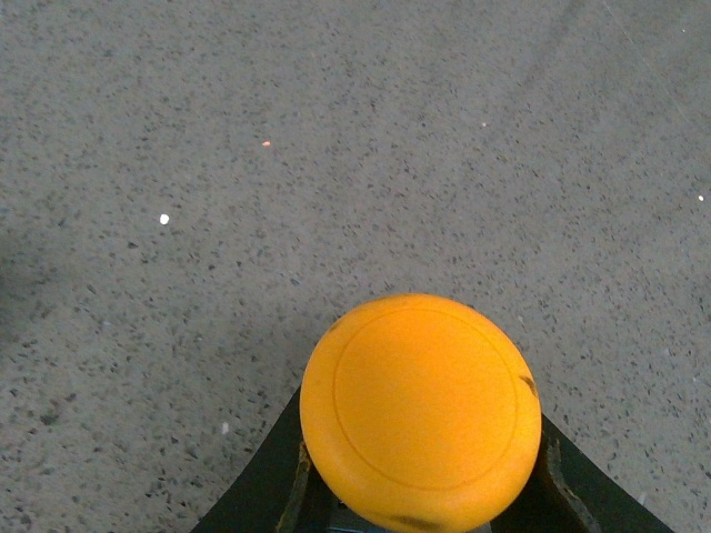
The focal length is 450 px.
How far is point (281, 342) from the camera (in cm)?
16.2
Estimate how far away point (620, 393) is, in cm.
18.2
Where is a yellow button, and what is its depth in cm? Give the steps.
Pixel: (421, 412)
Endpoints: (300, 413), (540, 413)
Size in pixels = 540 - 300 = 240 px
True size ≈ 3.8 cm
Depth = focal length * true size / size in pixels = 450 * 3.8 / 240 = 7.1 cm
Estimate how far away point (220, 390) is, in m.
0.15
